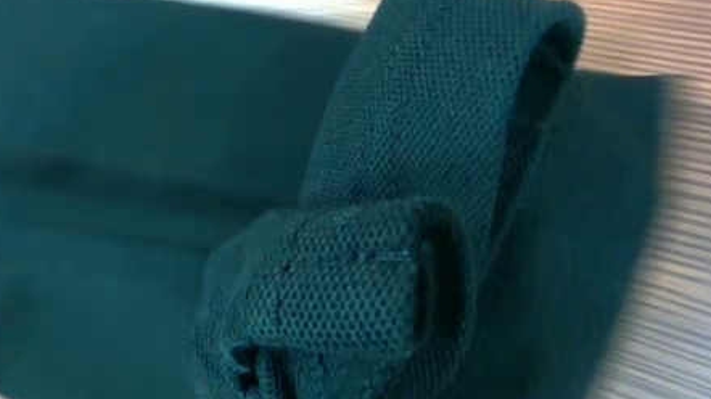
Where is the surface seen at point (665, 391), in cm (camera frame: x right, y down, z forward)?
(8.3, 5.2, 14.6)

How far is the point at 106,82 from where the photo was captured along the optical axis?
0.202 m

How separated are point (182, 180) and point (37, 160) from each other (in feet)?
0.241

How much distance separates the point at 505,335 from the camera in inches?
6.08

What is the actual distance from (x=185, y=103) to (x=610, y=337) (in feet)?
0.523

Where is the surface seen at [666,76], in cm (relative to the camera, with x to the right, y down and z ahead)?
(8.3, -3.3, 14.9)

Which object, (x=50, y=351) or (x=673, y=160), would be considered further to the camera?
(x=50, y=351)

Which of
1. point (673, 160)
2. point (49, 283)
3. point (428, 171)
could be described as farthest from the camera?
point (49, 283)

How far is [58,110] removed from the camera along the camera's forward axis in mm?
208

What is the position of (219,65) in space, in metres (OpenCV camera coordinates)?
(-0.050, -0.049, 0.189)

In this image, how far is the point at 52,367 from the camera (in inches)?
7.89

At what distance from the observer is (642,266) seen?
0.149 metres

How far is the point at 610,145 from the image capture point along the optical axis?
0.151 m

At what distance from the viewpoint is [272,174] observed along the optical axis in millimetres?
180

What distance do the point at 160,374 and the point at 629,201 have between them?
0.165 metres

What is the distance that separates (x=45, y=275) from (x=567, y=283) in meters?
0.192

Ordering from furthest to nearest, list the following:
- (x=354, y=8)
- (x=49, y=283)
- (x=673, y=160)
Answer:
1. (x=49, y=283)
2. (x=354, y=8)
3. (x=673, y=160)

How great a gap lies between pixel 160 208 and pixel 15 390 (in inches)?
4.34

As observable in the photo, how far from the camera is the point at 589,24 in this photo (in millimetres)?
154

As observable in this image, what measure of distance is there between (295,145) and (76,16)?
4.51 inches

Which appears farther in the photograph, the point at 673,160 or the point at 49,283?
the point at 49,283

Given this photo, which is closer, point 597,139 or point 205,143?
point 597,139

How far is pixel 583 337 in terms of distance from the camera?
152 millimetres
